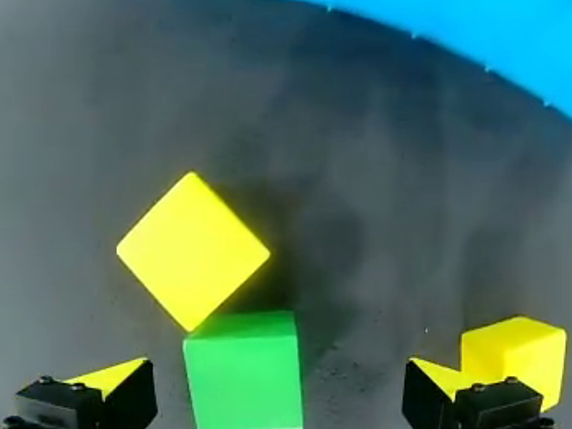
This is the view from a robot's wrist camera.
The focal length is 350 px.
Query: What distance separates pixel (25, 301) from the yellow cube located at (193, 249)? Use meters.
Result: I'd say 0.092 m.
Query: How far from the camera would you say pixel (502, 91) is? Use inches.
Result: About 4.5 in from the camera.
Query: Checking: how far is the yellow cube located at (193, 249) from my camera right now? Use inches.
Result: 3.2 in.
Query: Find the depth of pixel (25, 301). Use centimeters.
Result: Roughly 11.0 cm.
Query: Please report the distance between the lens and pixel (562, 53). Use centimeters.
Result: I'd say 8.2 cm.
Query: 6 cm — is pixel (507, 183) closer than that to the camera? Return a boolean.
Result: false
